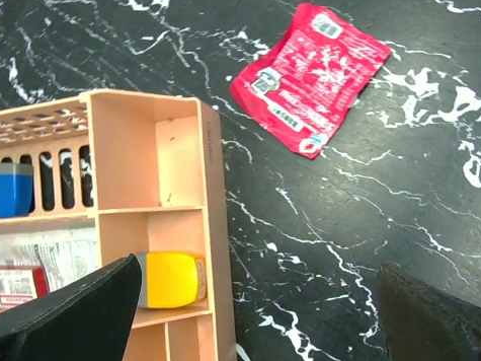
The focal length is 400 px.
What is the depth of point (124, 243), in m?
0.296
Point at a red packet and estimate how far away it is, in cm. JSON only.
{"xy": [300, 89], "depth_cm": 31.3}
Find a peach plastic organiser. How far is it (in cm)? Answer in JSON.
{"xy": [158, 176], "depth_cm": 35.1}
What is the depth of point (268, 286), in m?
0.330
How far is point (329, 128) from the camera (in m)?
0.311
